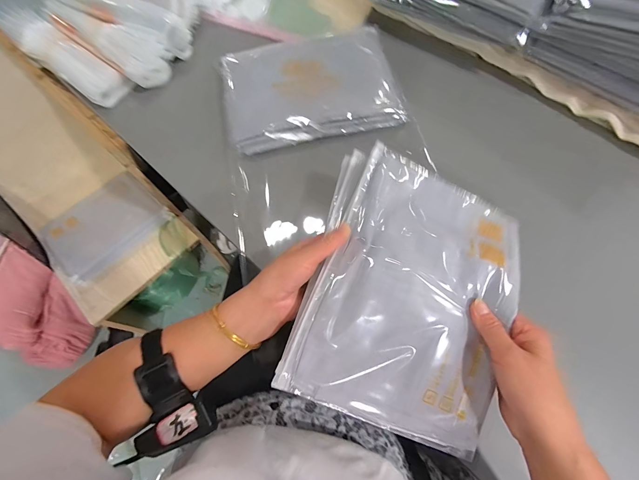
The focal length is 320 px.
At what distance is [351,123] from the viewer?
531 mm

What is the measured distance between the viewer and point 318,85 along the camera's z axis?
55.3cm

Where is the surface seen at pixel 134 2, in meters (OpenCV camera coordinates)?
(-0.341, -0.440, 0.593)

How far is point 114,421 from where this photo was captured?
0.30 meters

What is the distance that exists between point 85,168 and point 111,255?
0.26m

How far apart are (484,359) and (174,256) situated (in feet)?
2.66

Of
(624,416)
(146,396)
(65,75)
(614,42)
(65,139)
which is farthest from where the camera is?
(65,139)

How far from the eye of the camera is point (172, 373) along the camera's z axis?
0.31m

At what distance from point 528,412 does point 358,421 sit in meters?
0.20

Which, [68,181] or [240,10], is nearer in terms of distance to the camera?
[240,10]

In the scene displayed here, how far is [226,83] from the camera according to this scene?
21.80 inches

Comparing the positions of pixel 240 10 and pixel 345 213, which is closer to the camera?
pixel 345 213

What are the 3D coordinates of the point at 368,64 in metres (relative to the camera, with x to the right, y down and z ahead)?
(0.087, -0.308, 0.562)

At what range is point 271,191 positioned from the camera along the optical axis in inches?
20.72

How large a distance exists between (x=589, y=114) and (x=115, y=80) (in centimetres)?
82.2

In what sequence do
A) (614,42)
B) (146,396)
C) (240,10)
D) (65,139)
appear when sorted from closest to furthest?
(146,396) → (614,42) → (240,10) → (65,139)

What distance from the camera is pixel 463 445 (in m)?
0.31

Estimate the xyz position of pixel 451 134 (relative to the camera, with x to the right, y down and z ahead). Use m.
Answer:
(0.217, -0.173, 0.525)

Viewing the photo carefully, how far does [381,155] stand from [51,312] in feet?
3.73

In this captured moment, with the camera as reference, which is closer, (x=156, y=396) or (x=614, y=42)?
(x=156, y=396)

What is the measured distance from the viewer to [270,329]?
13.84 inches

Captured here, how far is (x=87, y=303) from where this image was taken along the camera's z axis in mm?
842

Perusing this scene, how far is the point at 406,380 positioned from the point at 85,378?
302 millimetres
